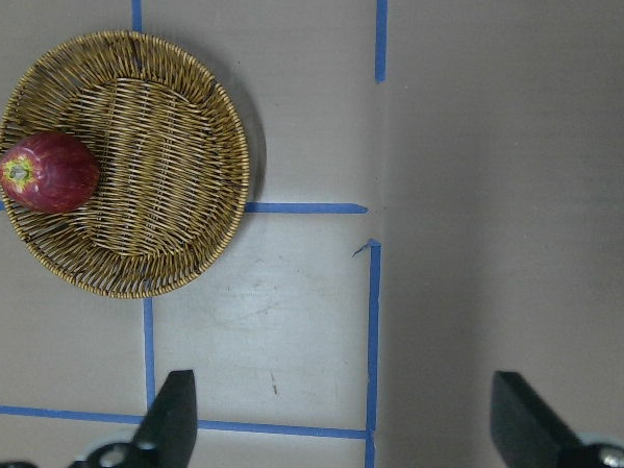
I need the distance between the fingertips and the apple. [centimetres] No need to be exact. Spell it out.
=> Thirty-six centimetres.
